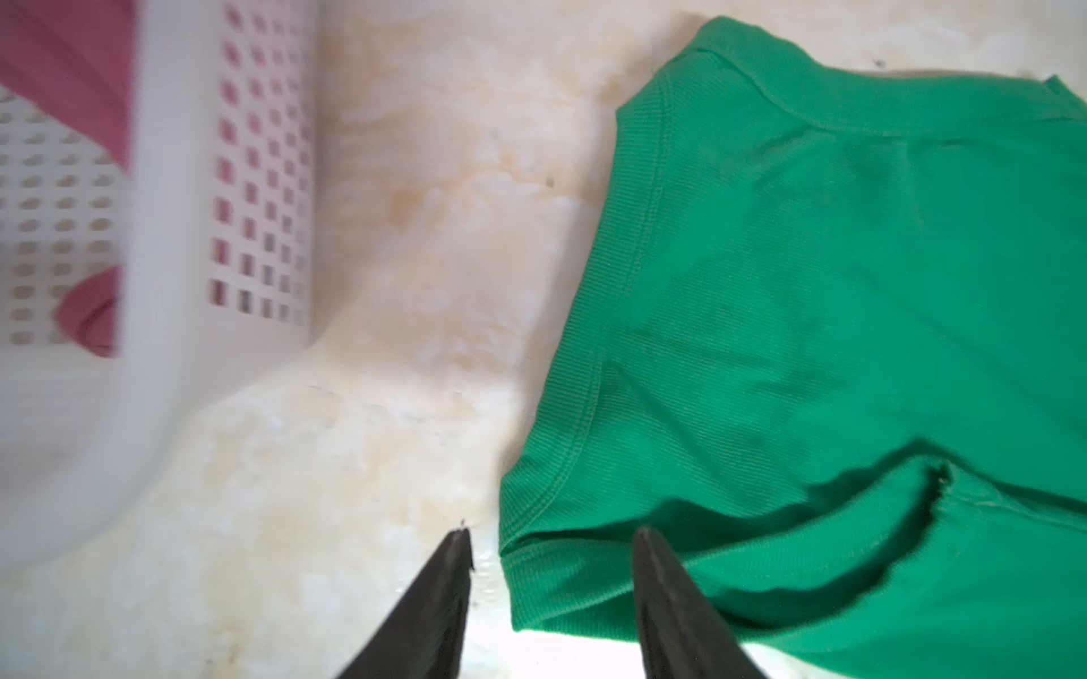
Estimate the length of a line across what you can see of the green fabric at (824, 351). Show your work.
Real size ≈ 24.6 cm
Opposite edges: (782, 649), (863, 76)
Size in pixels = √((863 - 782)² + (649 - 76)²) = 579 px
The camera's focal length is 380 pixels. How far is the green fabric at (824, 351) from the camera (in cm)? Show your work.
Depth = focal length · real size / size in pixels = 380 · 24.6 / 579 = 16.1 cm
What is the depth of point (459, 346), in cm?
17.7
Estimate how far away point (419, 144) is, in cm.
18.4
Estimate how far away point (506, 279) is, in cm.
17.9
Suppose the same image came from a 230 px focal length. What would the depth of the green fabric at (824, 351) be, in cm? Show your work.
Depth = focal length · real size / size in pixels = 230 · 24.6 / 579 = 9.8 cm
